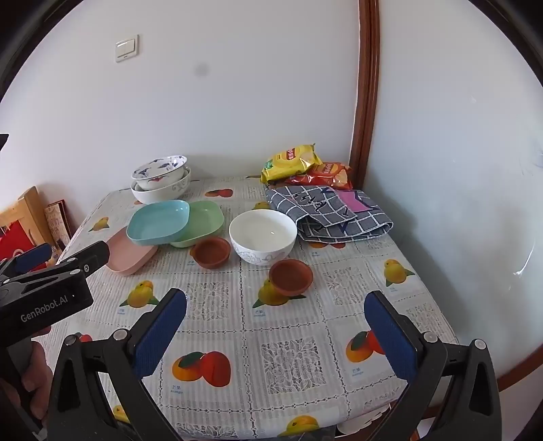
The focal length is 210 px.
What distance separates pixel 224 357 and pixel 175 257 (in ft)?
0.764

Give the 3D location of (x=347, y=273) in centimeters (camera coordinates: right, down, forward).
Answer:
(13.3, 7.9, 37.0)

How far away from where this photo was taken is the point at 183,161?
0.581 m

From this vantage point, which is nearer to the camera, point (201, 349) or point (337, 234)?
point (201, 349)

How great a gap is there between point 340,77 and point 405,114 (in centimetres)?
26.6

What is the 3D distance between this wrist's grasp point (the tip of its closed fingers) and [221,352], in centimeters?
19.6

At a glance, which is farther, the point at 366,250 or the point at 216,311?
the point at 366,250

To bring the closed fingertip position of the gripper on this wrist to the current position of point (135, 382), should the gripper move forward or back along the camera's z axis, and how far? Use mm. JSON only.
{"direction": "back", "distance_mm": 88}

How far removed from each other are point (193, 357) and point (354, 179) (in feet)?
2.547

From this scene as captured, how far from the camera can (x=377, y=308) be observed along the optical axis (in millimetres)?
91

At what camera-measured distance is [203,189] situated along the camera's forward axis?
620 mm

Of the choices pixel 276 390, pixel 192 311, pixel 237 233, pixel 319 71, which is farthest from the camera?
pixel 319 71

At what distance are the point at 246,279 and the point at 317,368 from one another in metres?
0.193

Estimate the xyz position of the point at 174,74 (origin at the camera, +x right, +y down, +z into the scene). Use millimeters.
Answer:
(-323, -497, 465)

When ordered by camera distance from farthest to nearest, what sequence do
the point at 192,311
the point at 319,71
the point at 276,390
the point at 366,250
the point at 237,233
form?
the point at 319,71 > the point at 366,250 > the point at 237,233 > the point at 192,311 > the point at 276,390

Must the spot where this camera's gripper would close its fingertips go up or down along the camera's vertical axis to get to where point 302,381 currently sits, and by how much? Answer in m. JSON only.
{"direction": "down", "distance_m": 0.161}

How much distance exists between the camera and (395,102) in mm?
481

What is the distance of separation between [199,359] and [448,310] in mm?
568

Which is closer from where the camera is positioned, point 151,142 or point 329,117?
point 151,142

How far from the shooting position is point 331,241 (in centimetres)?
43.3

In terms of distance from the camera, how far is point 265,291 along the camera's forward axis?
1.117 ft

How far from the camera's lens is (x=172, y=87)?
0.491 m

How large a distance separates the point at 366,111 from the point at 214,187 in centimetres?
59.0

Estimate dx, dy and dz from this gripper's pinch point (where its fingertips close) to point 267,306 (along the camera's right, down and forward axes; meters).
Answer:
(-0.014, 0.083, 0.187)

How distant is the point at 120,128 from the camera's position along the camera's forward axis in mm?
514

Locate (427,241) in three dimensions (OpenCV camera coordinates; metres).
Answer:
(0.413, 0.026, 0.464)

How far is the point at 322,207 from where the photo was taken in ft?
1.628
